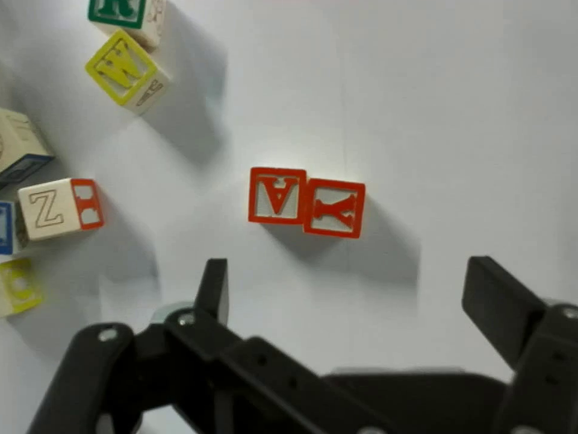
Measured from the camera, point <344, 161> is 26.0 centimeters away.
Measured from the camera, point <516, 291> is 13.3 centimeters away.
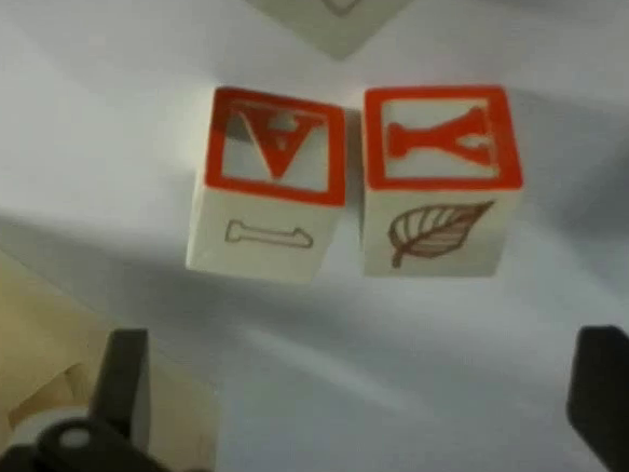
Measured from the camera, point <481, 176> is 16.2 centimeters away.
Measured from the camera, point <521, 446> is 33.3 centimeters away.
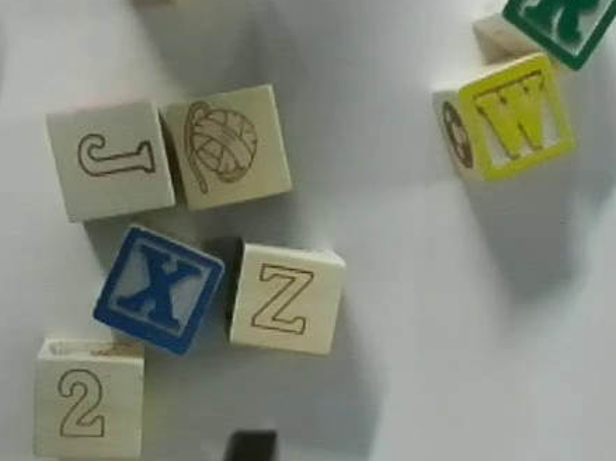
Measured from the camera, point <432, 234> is 33.3 centimeters away.
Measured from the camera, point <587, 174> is 33.8 centimeters away.
